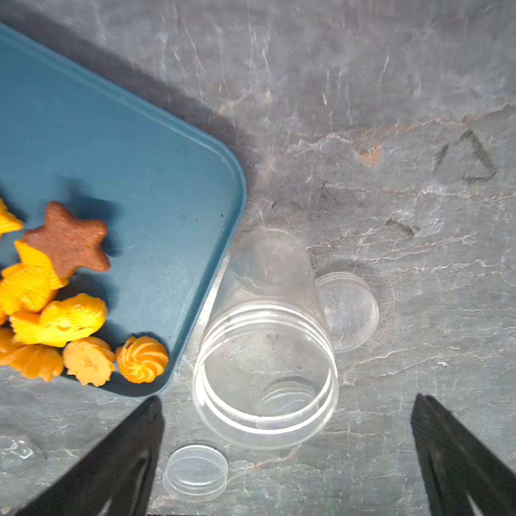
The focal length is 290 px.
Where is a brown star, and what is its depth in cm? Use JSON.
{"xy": [68, 239], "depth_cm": 19.8}
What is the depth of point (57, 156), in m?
0.197
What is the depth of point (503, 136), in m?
0.214
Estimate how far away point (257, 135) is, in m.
0.202
